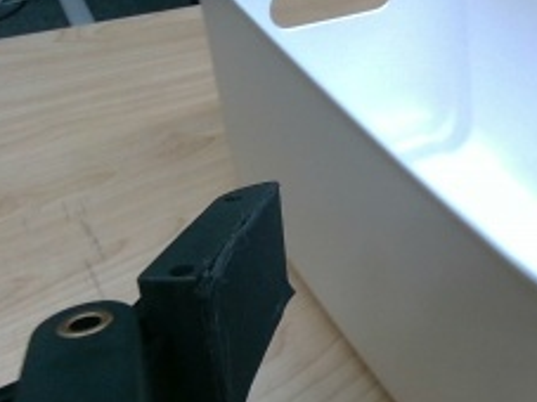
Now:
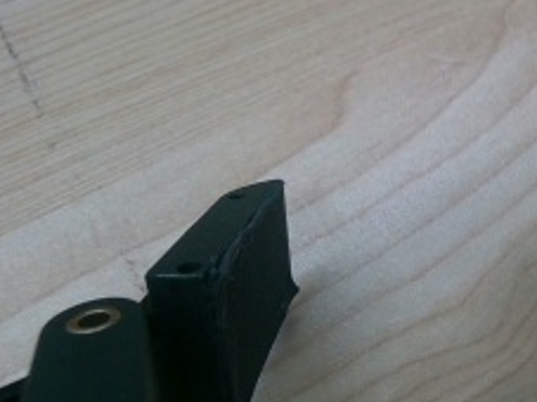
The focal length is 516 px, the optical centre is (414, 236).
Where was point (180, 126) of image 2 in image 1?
hidden
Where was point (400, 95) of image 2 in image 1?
[312, 335]
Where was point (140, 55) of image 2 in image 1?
hidden
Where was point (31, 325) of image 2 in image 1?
out of view
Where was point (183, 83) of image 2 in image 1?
hidden
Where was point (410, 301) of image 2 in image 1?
out of view
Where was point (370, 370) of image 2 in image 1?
out of view
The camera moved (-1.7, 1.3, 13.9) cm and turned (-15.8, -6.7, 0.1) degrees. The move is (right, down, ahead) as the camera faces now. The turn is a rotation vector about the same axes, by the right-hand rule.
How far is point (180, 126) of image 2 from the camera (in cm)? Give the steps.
Same point in image 1: hidden, so can't triangulate
Depth by eye: about 12.6 cm
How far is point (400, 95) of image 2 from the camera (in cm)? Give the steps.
Same point in image 1: (312, 335)
Lens distortion: small
Without the rotation = (312, 335) rotated by (15.8, 6.7, -0.1) degrees = (375, 191)
Parallax in y = 191 - 95 = 96 px
Pixels from centre = 191 - 236 = -45 px
Depth = (focal length * move down - pixels from centre * move ahead) / parallax = (516 * 1.3 - (-45) * 13.9) / 96 = (670.8 - (-625.5)) / 96 = 1296.3 / 96 = 13.5 cm
